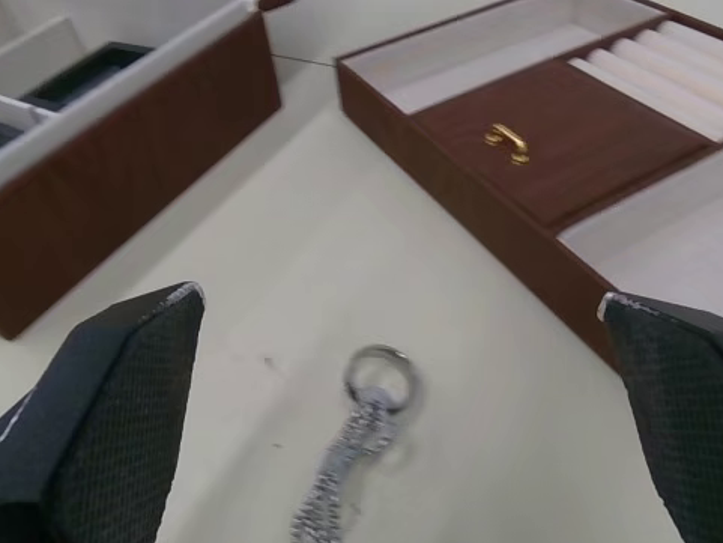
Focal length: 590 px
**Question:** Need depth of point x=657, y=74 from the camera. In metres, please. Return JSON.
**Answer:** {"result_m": 0.256}

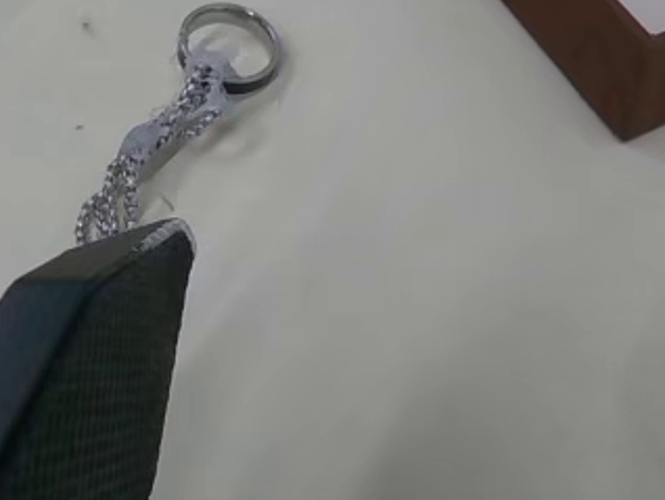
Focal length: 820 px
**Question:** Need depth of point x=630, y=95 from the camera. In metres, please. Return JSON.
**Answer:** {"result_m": 0.152}

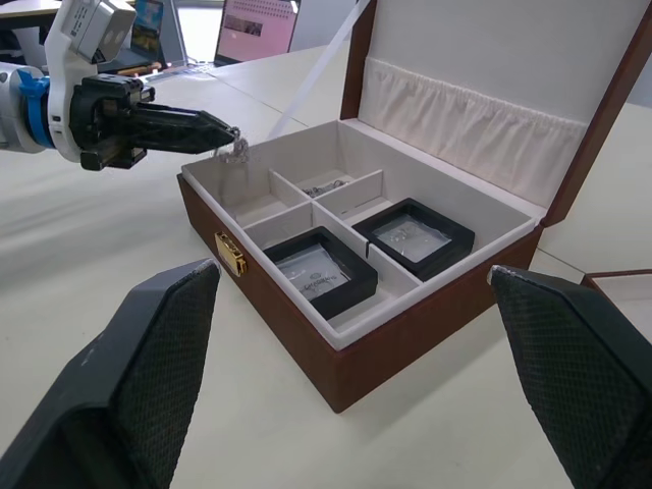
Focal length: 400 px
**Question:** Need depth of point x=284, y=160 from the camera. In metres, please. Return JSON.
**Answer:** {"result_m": 0.367}

